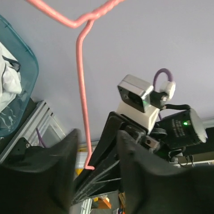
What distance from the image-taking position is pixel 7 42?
0.58 m

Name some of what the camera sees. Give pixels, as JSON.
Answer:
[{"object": "hanger wire", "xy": [82, 88]}]

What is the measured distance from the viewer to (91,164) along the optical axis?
0.23 meters

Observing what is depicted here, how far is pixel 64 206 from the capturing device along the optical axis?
3.37 inches

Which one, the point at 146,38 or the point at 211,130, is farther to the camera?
the point at 211,130

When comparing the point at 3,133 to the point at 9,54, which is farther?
the point at 9,54

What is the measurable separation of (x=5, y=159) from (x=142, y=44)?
571 millimetres

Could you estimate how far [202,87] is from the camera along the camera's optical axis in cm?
66.2

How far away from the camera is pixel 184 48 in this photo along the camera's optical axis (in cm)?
57.8

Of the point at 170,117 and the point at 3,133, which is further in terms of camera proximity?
the point at 3,133

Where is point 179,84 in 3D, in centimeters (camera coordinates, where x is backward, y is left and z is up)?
(-66.3, -27.1, 8.5)

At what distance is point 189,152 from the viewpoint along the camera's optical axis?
860 millimetres

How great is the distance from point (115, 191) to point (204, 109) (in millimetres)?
615

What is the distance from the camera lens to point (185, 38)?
56.0 centimetres

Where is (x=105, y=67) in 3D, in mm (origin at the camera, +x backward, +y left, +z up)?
(-647, 6, 148)

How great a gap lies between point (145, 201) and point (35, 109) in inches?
28.40

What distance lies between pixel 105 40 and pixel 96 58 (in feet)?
0.24

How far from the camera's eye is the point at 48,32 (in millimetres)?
591
